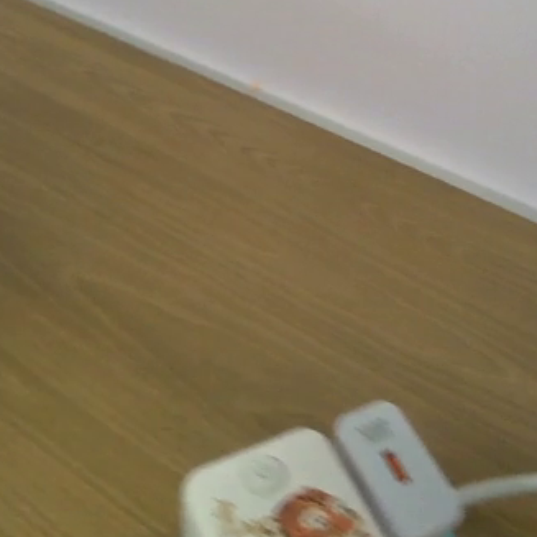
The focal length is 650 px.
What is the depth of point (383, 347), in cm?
36.9
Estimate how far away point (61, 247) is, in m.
0.402
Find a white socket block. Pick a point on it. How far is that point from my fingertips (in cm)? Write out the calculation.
Where the fingertips would meet: at (245, 405), depth: about 9.6 cm
White socket block: at (278, 503), depth: about 21.4 cm
Ahead = object depth - fingertip depth = 21.4 - 9.6 = 11.8 cm
Right of the fingertips: about 1.2 cm
Down from the fingertips: about 7.4 cm
Total distance = sqrt(ahead^2 + right^2 + down^2) = sqrt(11.8^2 + 1.2^2 + 7.4^2) = 14.0 cm
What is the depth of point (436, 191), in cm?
47.1
